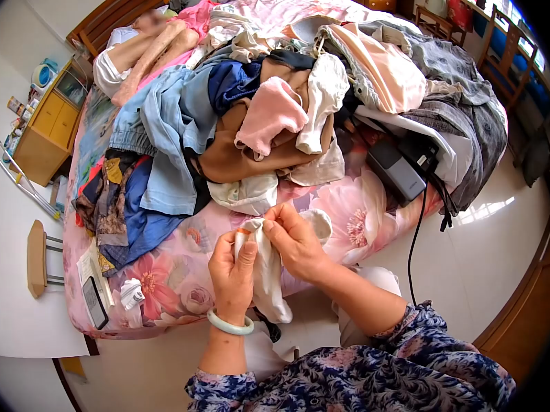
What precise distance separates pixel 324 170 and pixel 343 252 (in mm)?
156

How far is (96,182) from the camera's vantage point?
46.3 centimetres

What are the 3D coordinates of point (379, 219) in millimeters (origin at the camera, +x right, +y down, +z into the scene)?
(197, 26, 361)

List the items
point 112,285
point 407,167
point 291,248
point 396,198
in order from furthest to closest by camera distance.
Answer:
point 112,285 → point 396,198 → point 407,167 → point 291,248

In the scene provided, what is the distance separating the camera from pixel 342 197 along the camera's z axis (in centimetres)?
38.0

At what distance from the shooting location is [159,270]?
0.406 m

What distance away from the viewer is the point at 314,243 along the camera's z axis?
0.891ft

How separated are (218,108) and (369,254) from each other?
418 mm

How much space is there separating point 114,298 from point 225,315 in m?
0.388

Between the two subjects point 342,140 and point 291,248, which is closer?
point 291,248

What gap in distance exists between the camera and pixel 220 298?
269mm

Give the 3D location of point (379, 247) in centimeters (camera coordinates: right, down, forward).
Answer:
(20.5, 8.2, 37.0)

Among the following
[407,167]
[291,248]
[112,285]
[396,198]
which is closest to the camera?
[291,248]

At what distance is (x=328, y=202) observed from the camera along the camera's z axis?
381 mm

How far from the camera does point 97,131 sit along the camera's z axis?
2.272 feet

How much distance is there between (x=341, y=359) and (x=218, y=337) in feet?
0.635

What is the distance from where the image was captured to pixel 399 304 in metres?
0.271

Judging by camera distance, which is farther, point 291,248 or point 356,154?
point 356,154

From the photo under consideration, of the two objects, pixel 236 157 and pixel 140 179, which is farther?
pixel 140 179

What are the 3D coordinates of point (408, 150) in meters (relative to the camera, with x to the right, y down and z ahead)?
(0.261, -0.103, 0.339)

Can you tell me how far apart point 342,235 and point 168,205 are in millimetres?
375

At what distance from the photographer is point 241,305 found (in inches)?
10.53

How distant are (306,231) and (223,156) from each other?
0.225 meters
